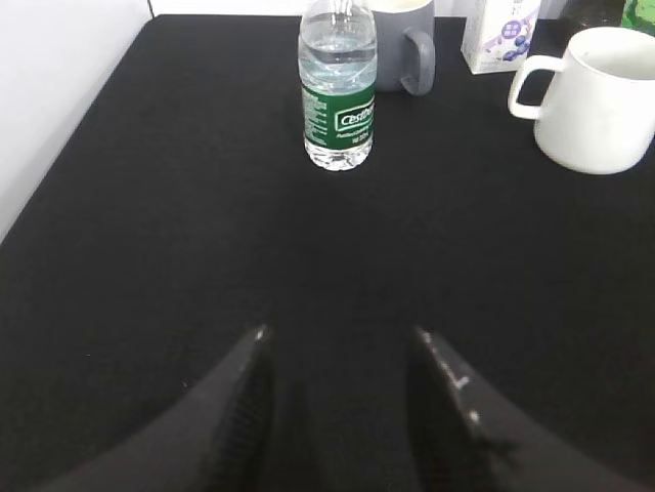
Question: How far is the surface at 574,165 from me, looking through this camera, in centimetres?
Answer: 41.4 centimetres.

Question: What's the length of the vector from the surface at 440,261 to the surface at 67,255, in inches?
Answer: 10.4 inches.

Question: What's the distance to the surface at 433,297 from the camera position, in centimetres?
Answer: 33.3 centimetres.

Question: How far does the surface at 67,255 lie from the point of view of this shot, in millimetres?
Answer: 362 millimetres.

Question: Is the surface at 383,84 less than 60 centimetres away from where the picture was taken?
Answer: Yes.

